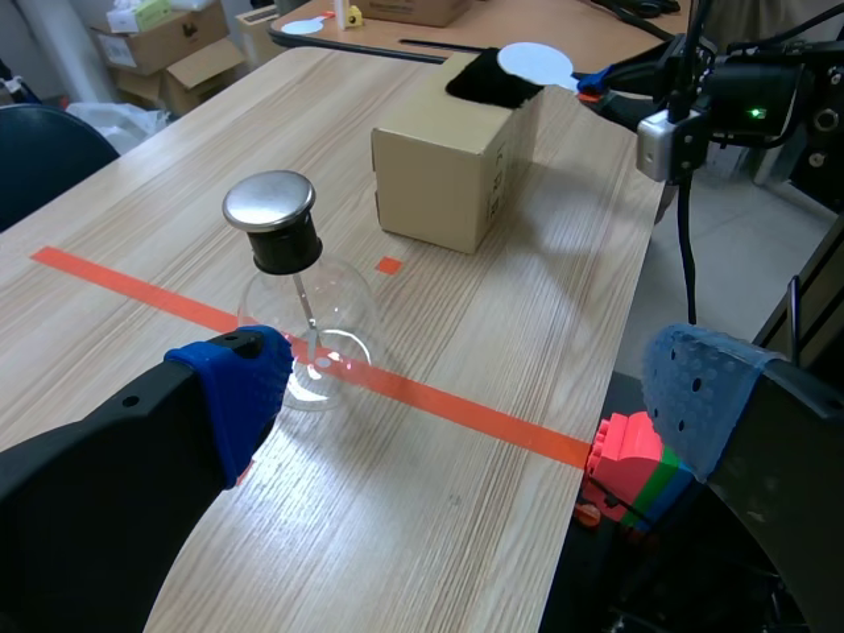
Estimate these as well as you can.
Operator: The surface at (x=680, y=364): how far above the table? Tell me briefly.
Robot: It's 23 centimeters up.
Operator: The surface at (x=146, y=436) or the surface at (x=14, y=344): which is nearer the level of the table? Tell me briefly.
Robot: The surface at (x=14, y=344) is lower.
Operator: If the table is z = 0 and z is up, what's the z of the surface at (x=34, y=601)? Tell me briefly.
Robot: It's 25 centimeters up.
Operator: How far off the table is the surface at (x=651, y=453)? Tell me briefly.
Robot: It's 5 centimeters up.
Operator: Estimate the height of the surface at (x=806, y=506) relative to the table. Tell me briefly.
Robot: Its height is 24 centimeters.
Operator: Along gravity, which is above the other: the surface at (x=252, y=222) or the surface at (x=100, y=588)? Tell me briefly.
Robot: It's the surface at (x=100, y=588).
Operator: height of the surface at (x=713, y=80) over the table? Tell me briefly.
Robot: It's 15 centimeters up.
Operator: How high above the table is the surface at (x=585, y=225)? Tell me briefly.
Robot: Its height is 0 centimeters.
